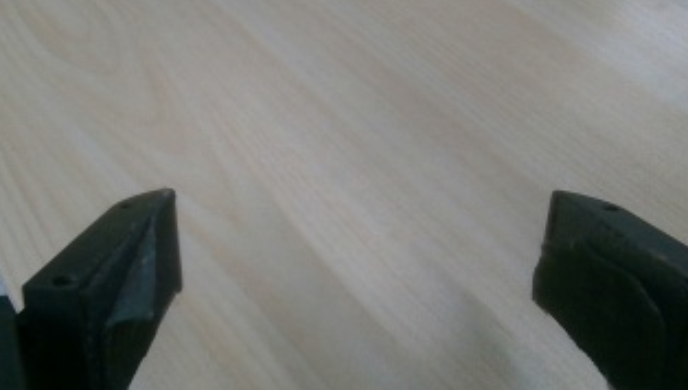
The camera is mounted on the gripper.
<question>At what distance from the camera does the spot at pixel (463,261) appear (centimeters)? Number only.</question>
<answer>13</answer>
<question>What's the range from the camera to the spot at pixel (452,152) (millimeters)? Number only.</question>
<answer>149</answer>
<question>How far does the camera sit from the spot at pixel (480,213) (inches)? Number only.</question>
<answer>6</answer>
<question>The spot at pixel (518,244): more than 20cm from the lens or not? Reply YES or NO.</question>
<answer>NO</answer>
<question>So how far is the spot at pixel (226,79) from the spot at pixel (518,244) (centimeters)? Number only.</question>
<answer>11</answer>
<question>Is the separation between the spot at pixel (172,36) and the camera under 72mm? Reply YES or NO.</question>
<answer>NO</answer>
